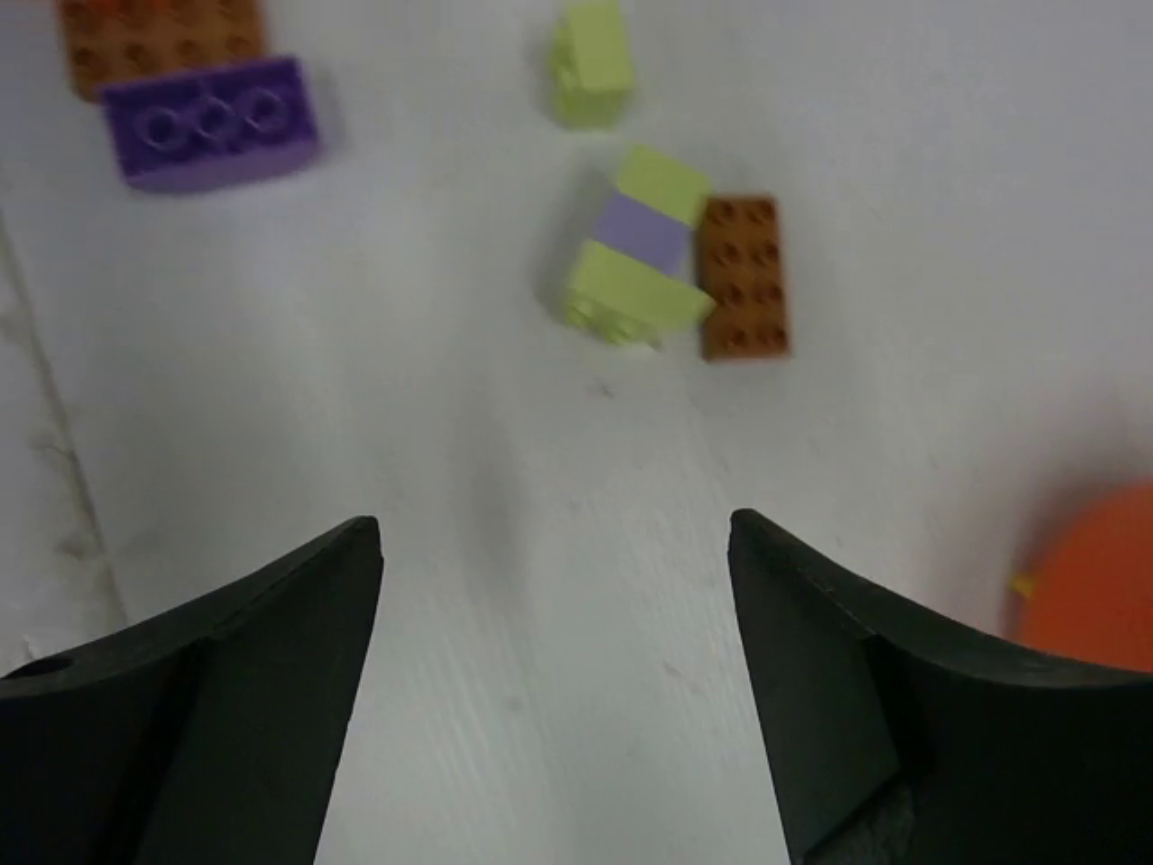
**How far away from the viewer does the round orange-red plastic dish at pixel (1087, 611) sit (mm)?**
~246 mm

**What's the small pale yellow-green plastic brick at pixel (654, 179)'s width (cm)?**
~1.9 cm

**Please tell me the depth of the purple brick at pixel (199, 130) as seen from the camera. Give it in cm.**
~22.8 cm

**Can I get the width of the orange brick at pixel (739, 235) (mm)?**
~32 mm

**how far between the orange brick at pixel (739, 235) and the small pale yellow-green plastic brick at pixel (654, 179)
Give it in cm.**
~4.6 cm

